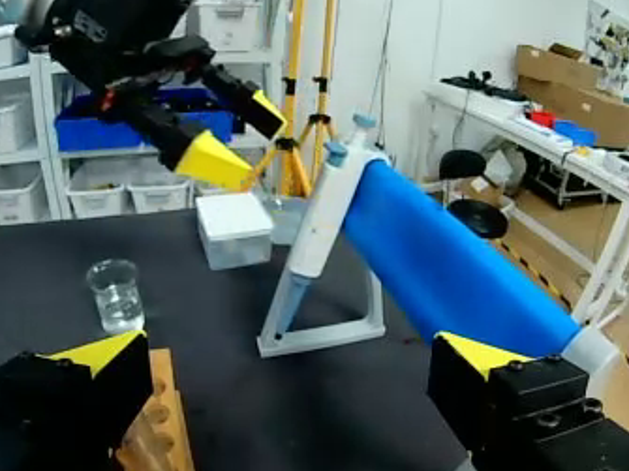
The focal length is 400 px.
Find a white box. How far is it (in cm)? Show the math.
Pixel: (233, 220)
Opposite edges: (199, 235), (272, 223)
Size in pixels = sqrt((272 - 199)^2 + (235 - 223)^2) = 74 px
Real size ≈ 11.3 cm
Distance = focal length * real size / size in pixels = 400 * 11.3 / 74 = 61.1 cm
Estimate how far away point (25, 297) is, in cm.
48.9
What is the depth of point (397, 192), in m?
0.278
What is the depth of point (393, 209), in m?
0.277
